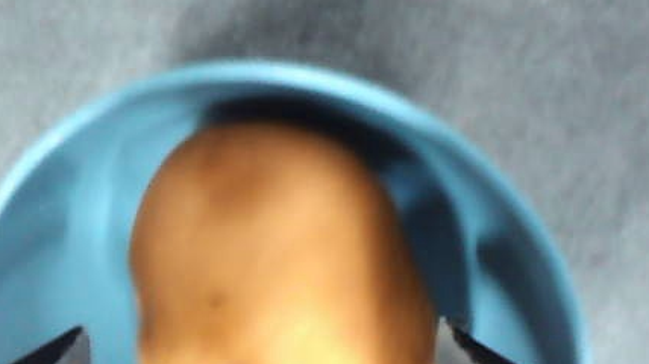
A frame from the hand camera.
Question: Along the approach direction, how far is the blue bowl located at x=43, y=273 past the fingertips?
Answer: The remaining forward travel before the fingers are even with the blue bowl located at x=43, y=273 is 26 mm.

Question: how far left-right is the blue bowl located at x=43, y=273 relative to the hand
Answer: With respect to the gripper tips, the lateral displacement of the blue bowl located at x=43, y=273 is 52 mm to the left.

